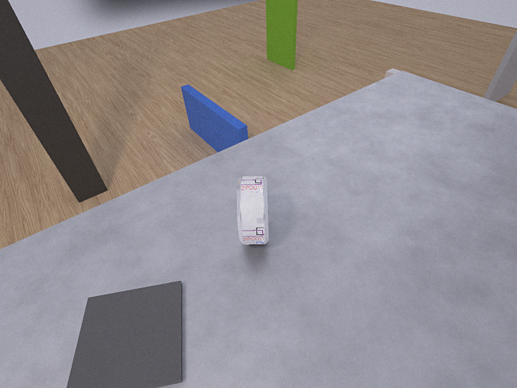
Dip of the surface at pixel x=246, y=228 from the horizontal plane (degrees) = 74
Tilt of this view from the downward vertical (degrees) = 46
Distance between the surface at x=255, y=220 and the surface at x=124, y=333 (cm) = 17.9
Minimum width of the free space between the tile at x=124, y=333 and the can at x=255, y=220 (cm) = 8.3
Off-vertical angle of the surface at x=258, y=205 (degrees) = 53
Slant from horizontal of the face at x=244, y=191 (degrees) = 13
